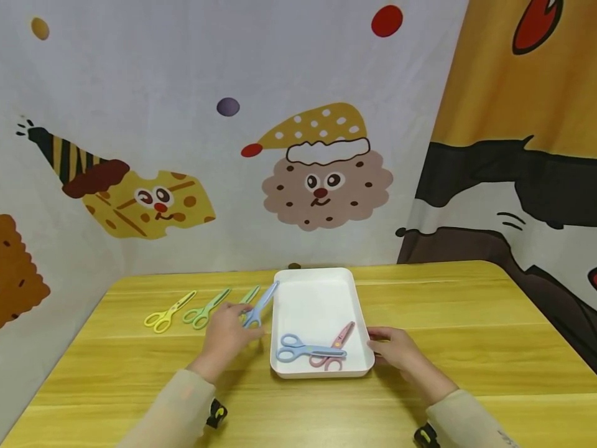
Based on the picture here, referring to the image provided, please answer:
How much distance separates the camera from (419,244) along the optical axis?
2.451 feet

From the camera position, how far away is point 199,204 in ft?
2.022

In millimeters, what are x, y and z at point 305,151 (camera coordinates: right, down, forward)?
(13, -149, 546)

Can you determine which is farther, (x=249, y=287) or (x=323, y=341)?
(x=249, y=287)

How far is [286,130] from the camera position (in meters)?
0.511

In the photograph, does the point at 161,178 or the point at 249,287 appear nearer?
the point at 161,178

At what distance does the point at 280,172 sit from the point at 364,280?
15.34 inches

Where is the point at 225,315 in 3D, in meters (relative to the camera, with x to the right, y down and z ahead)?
(-0.129, 0.177, 0.505)

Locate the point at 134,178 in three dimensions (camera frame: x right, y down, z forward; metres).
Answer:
(-0.325, -0.099, 0.566)

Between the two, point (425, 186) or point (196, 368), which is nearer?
point (196, 368)

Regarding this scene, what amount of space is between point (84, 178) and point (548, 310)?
1.027 m

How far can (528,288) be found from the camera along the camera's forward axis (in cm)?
70.5

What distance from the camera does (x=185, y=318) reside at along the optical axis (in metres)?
0.644

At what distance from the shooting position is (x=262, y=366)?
551 mm

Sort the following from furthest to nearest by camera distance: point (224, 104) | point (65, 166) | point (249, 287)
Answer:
point (249, 287) → point (65, 166) → point (224, 104)

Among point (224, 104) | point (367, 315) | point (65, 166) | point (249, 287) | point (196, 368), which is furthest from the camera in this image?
point (249, 287)

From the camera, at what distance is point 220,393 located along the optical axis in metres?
0.502

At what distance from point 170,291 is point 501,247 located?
2.768ft

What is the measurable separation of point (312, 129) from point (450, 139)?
265mm

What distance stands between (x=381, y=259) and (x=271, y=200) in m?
0.358

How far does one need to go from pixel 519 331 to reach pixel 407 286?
230 mm

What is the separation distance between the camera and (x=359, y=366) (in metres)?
0.547

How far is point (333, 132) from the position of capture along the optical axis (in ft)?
1.718
